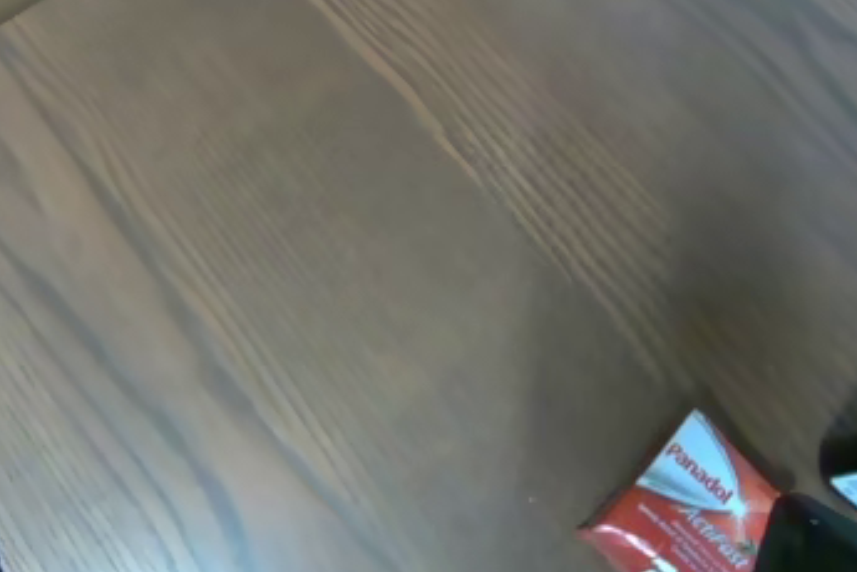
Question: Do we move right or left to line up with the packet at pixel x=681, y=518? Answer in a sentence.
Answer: In this image, the packet at pixel x=681, y=518 sits on the gripper's right.

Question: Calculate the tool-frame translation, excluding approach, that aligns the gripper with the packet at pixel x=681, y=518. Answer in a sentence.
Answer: Aligning the claw with the packet at pixel x=681, y=518 in the tool frame takes 16.1 centimetres right and 22.0 centimetres down.

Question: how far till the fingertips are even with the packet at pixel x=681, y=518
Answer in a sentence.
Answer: Along the tool axis, the packet at pixel x=681, y=518 sits beyond the tool tip by 23.1 centimetres.

